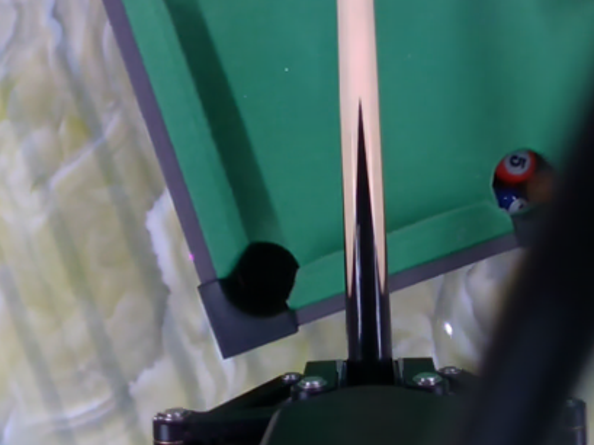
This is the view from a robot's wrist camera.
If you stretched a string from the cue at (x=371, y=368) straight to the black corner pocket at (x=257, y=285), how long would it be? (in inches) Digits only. 7.1
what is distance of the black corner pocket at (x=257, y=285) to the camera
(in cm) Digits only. 33.4
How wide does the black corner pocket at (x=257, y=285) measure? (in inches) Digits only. 1.2
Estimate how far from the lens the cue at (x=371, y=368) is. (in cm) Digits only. 16.3
